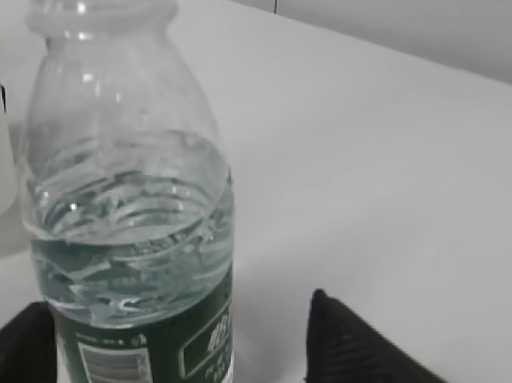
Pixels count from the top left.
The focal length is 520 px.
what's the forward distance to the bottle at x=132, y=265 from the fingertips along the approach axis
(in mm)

24

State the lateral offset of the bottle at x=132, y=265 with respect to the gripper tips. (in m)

left: 0.013

